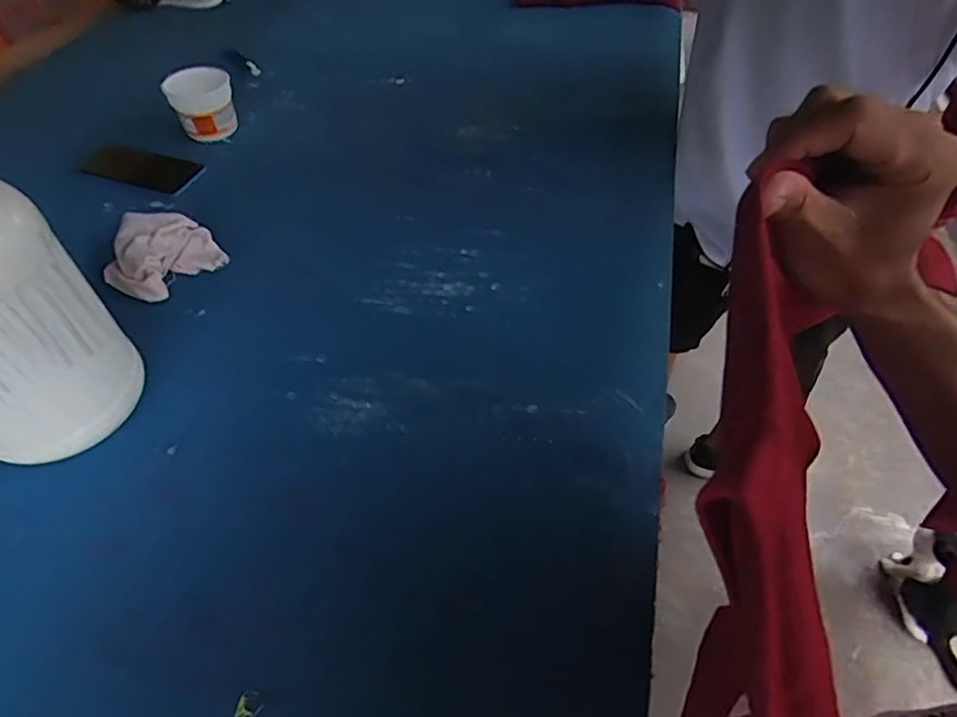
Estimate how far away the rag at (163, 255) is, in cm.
70.0
